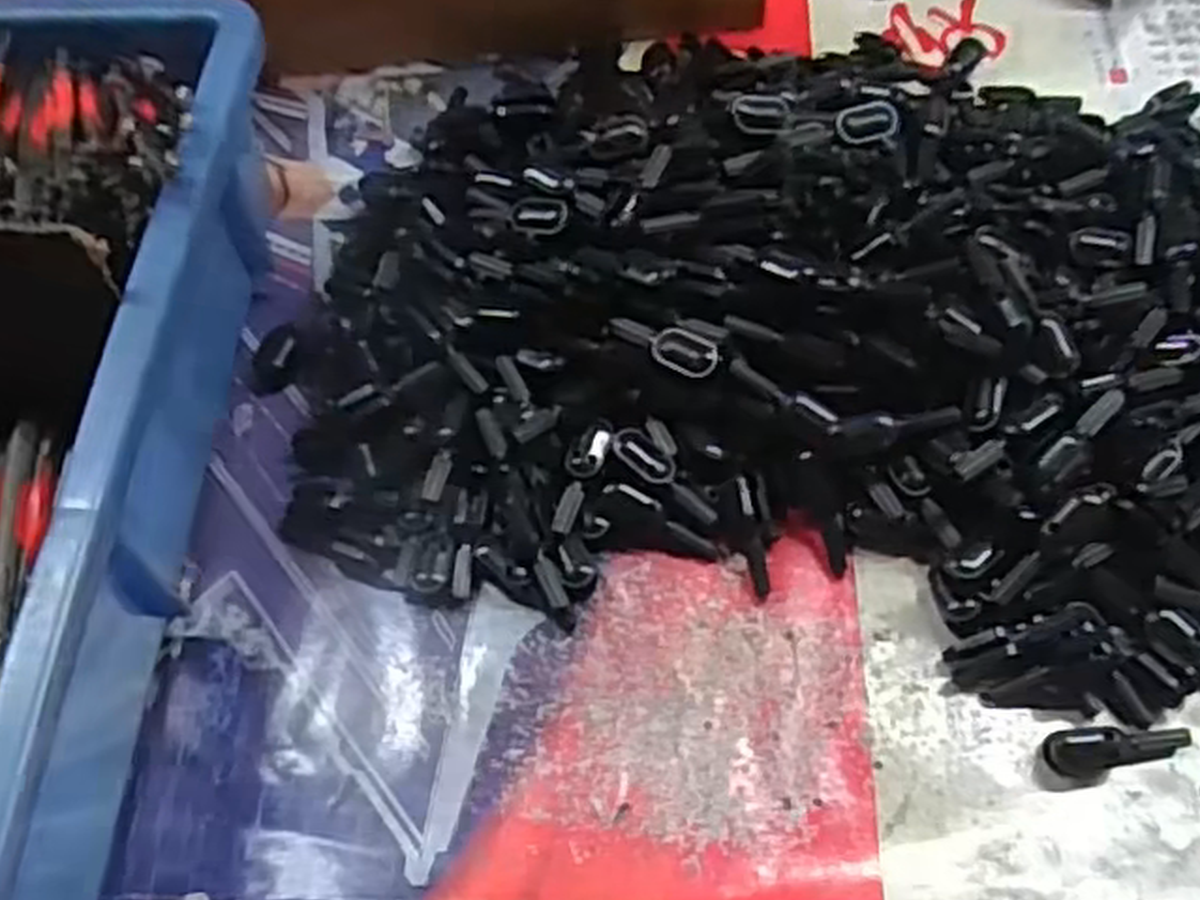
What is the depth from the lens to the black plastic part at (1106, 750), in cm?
32.6
